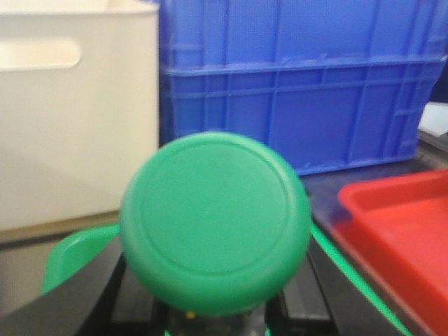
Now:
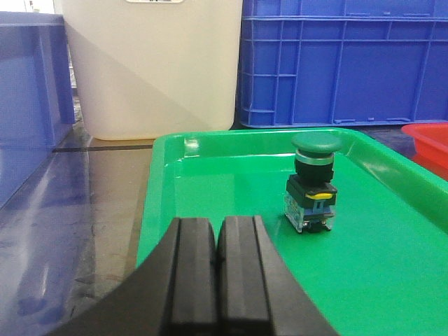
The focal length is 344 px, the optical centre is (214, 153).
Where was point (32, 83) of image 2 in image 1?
out of view
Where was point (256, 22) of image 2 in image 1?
[176, 77]
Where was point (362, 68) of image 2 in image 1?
[297, 117]
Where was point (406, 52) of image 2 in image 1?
[341, 97]
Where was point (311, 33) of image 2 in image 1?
[240, 86]
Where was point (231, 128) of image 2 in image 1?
hidden
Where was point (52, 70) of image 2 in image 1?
out of view
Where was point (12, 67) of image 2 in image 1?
out of view
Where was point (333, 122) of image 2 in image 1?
hidden
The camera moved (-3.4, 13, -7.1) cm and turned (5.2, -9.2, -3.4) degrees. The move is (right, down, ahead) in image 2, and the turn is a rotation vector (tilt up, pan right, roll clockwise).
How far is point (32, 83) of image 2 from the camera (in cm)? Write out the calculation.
Match in image 1: out of view, so can't triangulate
Estimated depth ≈ 37.8 cm
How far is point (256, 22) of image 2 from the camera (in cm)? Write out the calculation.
Match in image 1: (176, 77)
Lens distortion: small
Without the rotation = (176, 77) rotated by (-5.2, 9.2, 3.4) degrees = (235, 109)
Parallax in y = 109 - 22 = 87 px
Pixels from centre = 109 - 153 = -44 px
Depth = (focal length · move down - pixels from centre · move ahead) / parallax = (344 · 13 - (-44) · (-7.1)) / 87 = (4472 - 312.4) / 87 = 4159.6 / 87 = 47.8 cm
